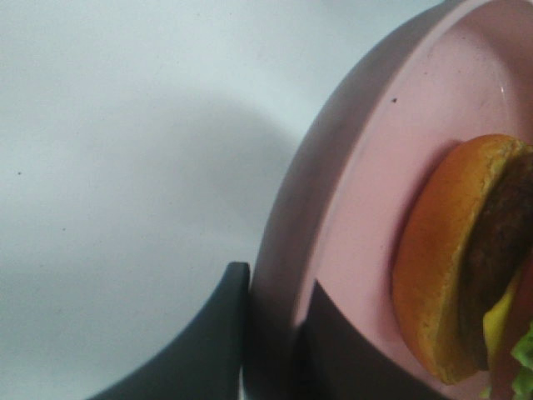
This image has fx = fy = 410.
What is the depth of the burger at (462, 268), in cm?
14.6
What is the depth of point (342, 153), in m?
0.085
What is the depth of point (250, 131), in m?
0.298
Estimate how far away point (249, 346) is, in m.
0.075
